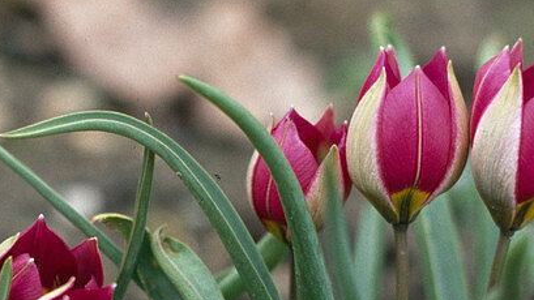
Along the viewing direction, how far away is the magenta tulip bud seen at (530,136) (meters)?
0.269
